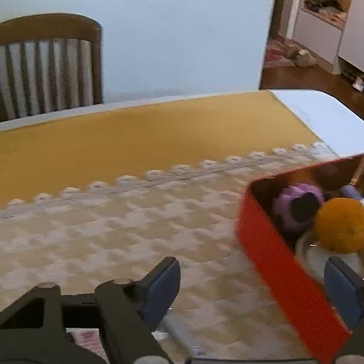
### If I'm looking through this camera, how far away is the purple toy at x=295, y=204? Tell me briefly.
315 mm, roughly.

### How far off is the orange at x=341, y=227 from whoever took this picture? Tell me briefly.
Close to 274 mm.

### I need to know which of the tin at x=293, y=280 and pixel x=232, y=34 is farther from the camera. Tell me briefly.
Farther: pixel x=232, y=34

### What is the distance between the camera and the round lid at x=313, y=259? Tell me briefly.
It's roughly 293 mm from the lens.

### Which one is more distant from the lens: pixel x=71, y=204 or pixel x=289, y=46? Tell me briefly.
It's pixel x=289, y=46.

